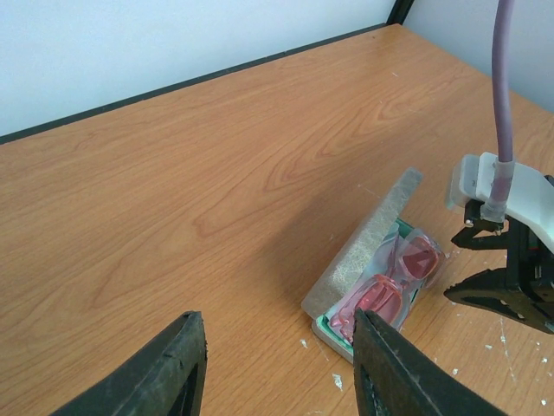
Which direction and how far sideways to align the fingertips with the sunglasses at column 394, row 284? Round it. Answer in a sentence. The lateral move that lines the hand up with the sunglasses at column 394, row 284 is 10 cm to the right.
how far forward along the tool axis is the sunglasses at column 394, row 284 relative to the finger tips
Round it. Answer in a sentence. The approach-axis offset between the TCP and the sunglasses at column 394, row 284 is 17 cm.
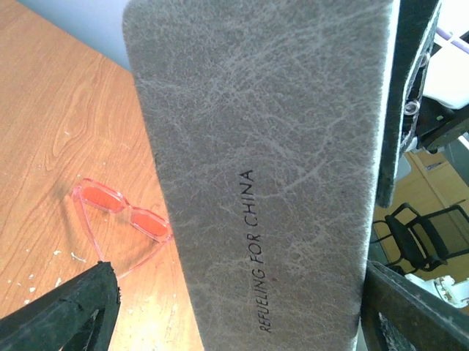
Which direction and how far sideways to align the fingertips with the case at column 271, row 161? Round it. Answer in a sentence. The lateral move that lines the hand up with the case at column 271, row 161 is 1 cm to the right.
